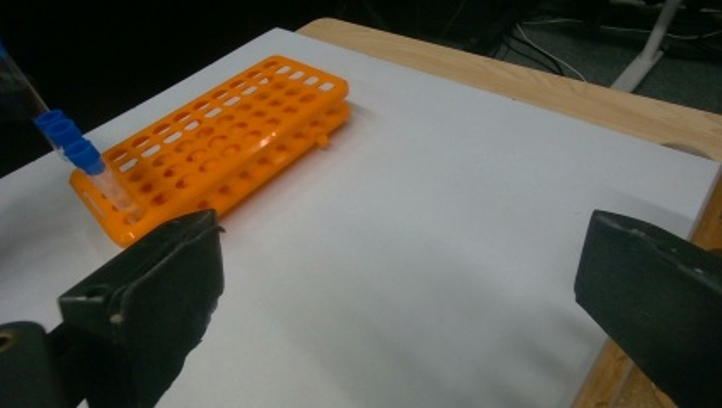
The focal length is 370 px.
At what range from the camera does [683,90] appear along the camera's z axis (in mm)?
1284

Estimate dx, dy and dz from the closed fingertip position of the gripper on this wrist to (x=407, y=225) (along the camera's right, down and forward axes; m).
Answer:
(0.029, 0.011, 0.185)

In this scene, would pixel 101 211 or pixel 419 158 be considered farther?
pixel 419 158

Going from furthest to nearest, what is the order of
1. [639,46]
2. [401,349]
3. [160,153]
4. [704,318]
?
[639,46]
[160,153]
[401,349]
[704,318]

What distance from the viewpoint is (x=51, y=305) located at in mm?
294

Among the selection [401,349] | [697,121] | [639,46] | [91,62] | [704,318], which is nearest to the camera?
[704,318]

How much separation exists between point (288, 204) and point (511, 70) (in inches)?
12.83

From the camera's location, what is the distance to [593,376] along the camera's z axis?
19.9 centimetres

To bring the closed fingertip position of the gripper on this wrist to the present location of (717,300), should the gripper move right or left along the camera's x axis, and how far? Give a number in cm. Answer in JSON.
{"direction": "right", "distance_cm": 4.8}

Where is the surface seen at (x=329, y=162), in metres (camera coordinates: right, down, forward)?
(-0.030, -0.040, 0.359)

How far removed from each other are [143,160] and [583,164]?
1.243 feet

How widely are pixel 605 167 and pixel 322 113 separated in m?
0.25

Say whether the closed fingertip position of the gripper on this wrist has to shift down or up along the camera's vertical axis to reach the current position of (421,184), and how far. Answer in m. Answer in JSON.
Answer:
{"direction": "up", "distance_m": 0.023}

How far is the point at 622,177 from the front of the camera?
298 mm

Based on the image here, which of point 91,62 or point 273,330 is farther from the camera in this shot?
point 91,62

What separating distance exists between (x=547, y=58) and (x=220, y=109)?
5.161 ft

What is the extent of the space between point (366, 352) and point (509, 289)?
0.10 m

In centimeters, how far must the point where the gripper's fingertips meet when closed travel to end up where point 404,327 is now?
15.2

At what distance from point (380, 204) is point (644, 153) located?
227mm

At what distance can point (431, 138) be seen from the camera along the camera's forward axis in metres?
0.36

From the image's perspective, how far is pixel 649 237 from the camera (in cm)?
7.0

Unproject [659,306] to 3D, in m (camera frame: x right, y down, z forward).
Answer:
(0.055, 0.019, 0.068)

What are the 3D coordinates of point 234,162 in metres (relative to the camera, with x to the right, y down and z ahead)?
(-0.104, -0.034, 0.305)

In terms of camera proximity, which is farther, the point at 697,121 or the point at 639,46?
the point at 639,46

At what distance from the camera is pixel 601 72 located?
1.42m

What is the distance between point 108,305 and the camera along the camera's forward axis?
0.06 metres

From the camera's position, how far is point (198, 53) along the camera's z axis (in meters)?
0.94
